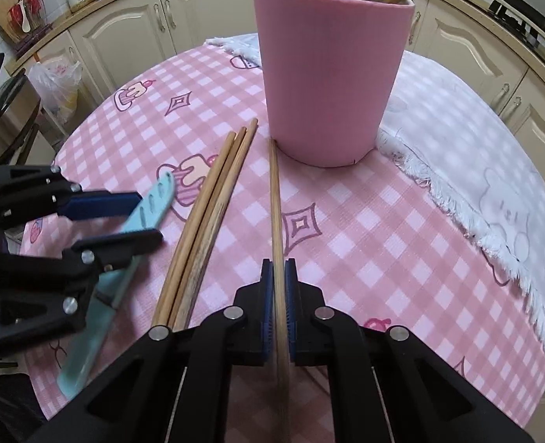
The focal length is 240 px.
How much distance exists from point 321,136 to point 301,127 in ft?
0.042

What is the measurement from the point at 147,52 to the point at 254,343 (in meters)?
1.156

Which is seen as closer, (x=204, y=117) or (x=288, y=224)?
(x=288, y=224)

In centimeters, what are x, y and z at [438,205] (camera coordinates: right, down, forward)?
(11.5, -0.9, 13.9)

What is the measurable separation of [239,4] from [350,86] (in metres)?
0.996

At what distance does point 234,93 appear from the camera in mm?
192

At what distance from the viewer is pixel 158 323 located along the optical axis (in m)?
0.114

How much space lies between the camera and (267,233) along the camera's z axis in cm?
14.0

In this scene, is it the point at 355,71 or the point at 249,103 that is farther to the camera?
the point at 249,103

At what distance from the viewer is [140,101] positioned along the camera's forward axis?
7.87 inches

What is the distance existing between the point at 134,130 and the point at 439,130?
0.900ft

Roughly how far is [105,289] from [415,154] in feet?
0.763

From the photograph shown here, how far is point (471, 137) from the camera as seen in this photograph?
0.531 feet

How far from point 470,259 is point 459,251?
1.1 centimetres

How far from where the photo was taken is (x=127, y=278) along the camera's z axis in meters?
0.125

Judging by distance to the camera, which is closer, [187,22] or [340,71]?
[340,71]

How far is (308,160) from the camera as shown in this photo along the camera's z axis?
15.3 centimetres

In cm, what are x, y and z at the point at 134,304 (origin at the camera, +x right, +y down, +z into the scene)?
(-8.5, 5.2, 12.5)

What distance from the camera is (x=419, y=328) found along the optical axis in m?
0.111

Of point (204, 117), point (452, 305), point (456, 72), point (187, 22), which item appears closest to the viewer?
point (452, 305)

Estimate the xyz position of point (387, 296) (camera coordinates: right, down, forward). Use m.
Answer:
(0.064, 0.043, 0.121)

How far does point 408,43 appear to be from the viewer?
0.591 m

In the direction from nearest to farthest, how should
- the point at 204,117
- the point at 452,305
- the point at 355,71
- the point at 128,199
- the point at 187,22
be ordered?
1. the point at 355,71
2. the point at 452,305
3. the point at 128,199
4. the point at 204,117
5. the point at 187,22
